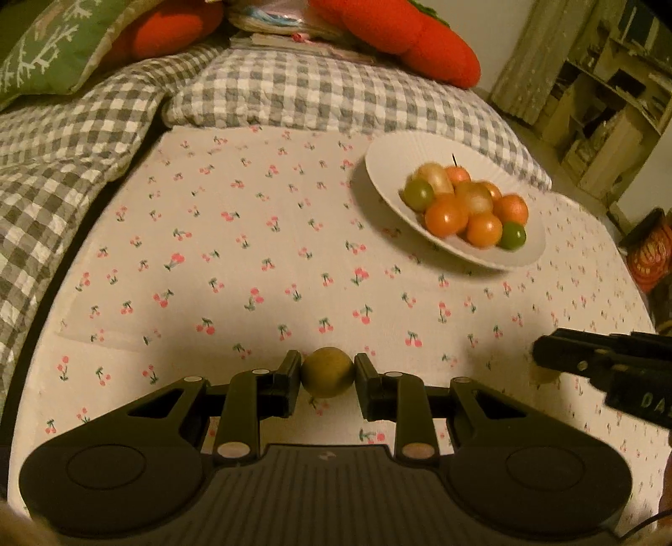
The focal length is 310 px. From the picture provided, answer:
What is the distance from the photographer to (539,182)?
427mm

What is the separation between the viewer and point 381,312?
0.775 ft

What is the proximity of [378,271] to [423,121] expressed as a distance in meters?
0.26

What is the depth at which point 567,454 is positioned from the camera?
0.05m

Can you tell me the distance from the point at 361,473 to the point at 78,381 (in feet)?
0.70

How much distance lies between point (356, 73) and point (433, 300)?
0.34 m

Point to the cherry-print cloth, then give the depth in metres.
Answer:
(252, 252), 0.248 metres

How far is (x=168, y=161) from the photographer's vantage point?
0.30 m

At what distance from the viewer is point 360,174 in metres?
0.33

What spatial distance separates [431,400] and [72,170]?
337 mm

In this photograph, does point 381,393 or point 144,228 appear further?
point 144,228

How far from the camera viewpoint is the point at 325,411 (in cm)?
18.8

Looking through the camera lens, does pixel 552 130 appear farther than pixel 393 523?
Yes

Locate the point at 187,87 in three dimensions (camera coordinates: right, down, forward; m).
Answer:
(-0.181, -0.260, 0.317)

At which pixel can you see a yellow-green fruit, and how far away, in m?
(328, 372), 0.138 m

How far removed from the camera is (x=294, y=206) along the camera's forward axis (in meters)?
0.28

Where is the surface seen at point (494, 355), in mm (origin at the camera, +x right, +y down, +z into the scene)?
(140, 56, 229)

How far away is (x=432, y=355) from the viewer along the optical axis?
222mm

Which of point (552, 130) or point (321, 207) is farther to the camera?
point (552, 130)
